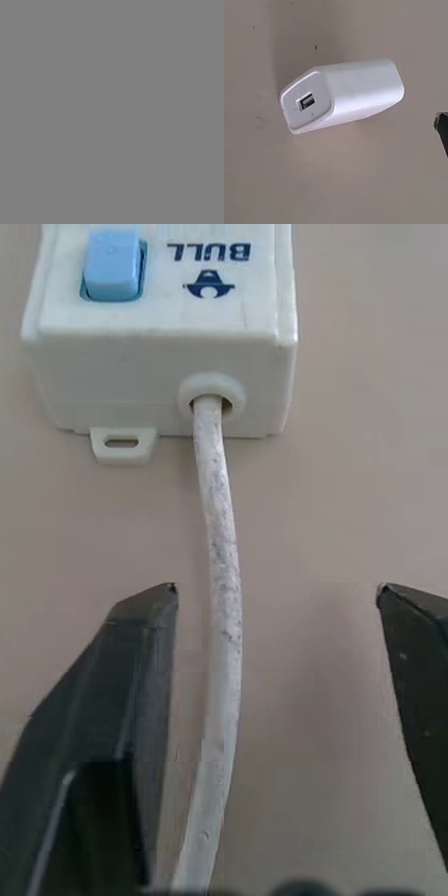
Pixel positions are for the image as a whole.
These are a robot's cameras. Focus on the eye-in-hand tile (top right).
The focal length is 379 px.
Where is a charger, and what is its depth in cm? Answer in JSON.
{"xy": [342, 94], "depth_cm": 16.6}
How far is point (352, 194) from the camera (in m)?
0.204
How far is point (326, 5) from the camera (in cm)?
25.7
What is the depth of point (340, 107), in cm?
16.4
